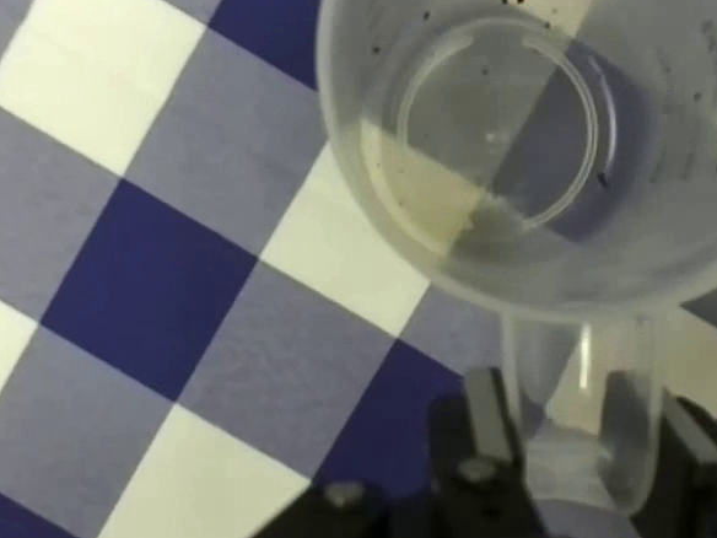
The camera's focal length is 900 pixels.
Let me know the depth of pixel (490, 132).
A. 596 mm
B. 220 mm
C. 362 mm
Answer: B. 220 mm
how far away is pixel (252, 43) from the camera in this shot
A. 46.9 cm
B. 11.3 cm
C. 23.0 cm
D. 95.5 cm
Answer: C. 23.0 cm
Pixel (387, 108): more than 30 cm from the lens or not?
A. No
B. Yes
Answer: A. No
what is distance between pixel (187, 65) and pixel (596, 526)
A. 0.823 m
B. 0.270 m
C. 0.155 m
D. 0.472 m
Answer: C. 0.155 m
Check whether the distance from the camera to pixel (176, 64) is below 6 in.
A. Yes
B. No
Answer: B. No
